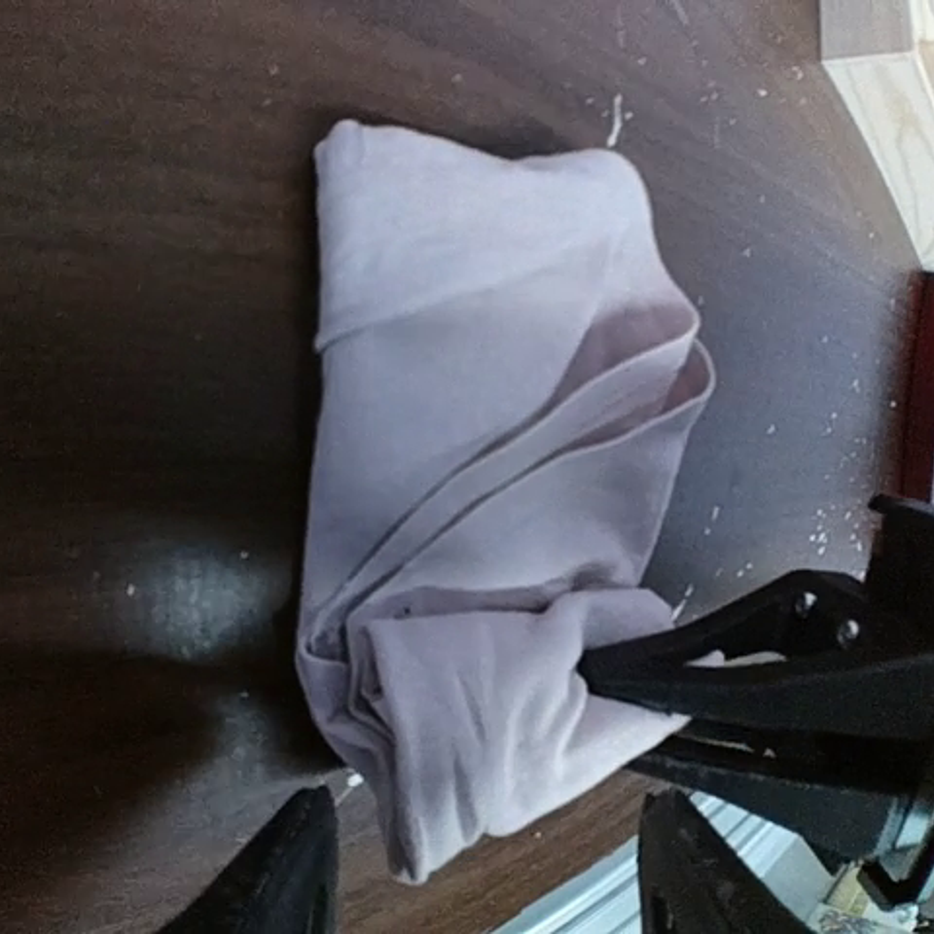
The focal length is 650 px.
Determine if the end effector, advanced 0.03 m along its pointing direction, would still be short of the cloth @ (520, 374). Yep.
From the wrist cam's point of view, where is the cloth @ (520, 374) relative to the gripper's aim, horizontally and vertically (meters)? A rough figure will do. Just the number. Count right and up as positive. 0.01, 0.05
